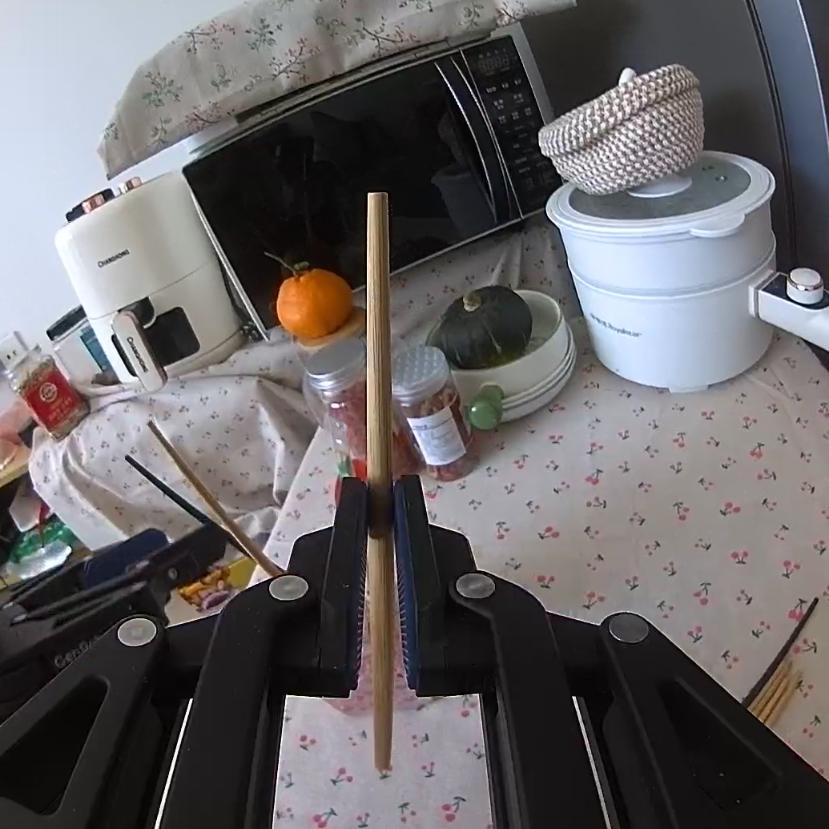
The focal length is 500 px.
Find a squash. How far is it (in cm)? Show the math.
Pixel: (315, 303)
Edge pixels: (276, 299), (351, 297)
Size in pixels = sqrt((351 - 276)^2 + (299 - 297)^2) = 75 px
True size ≈ 8.1 cm
Distance = focal length * true size / size in pixels = 500 * 8.1 / 75 = 54.0 cm
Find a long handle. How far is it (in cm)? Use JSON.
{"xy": [381, 704], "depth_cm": 13.4}
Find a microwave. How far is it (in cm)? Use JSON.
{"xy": [440, 129], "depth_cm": 55.3}
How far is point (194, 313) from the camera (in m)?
0.67
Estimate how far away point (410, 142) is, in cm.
55.6
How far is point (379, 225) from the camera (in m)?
0.14
